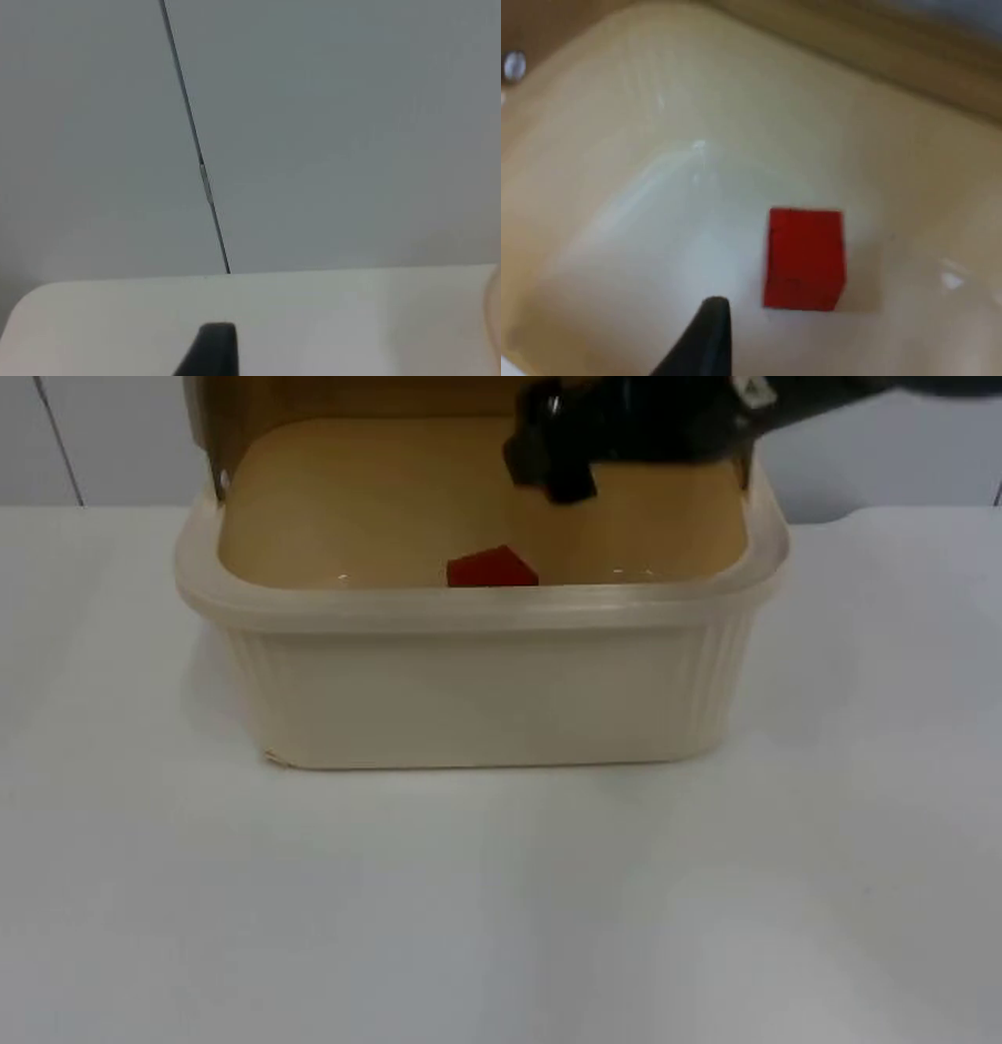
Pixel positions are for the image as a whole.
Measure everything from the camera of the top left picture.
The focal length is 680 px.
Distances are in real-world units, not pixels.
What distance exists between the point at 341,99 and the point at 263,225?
15.6cm

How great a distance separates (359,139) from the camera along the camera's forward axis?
53.9cm

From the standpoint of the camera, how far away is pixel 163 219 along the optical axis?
24.24 inches

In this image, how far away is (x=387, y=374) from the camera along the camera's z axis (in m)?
0.567

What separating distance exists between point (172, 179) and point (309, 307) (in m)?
0.176

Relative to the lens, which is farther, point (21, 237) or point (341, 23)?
point (21, 237)

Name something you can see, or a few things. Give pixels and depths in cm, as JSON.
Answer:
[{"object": "grey partition wall", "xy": [341, 67], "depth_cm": 49.2}]

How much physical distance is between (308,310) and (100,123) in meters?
0.253

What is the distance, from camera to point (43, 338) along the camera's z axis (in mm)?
638

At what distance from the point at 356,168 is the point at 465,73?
117mm

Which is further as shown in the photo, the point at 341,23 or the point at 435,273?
the point at 435,273

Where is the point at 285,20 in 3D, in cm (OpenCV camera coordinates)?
(2.4, -11.5, 46.6)

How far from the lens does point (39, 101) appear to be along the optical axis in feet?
1.723

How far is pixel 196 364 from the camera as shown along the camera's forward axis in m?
0.099

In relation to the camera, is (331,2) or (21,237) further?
(21,237)

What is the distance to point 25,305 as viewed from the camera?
0.672 meters

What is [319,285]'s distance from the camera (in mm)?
647

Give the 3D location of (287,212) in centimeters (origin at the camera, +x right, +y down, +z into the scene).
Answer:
(3.3, 2.2, 60.2)
